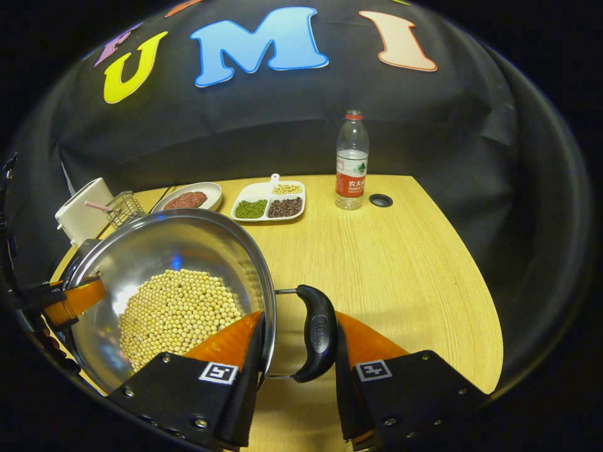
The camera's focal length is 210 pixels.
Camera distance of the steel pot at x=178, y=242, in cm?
Somewhere near 20.3 cm.
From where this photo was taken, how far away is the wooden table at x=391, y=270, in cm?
It's 27.5 cm away.
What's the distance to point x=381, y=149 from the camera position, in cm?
Point x=381, y=149 sits about 46.4 cm away.
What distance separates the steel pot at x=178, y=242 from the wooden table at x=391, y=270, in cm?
Approximately 29.2 cm.
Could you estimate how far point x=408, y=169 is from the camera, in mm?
It's roughly 493 mm from the lens.
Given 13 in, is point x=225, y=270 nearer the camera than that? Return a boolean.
True
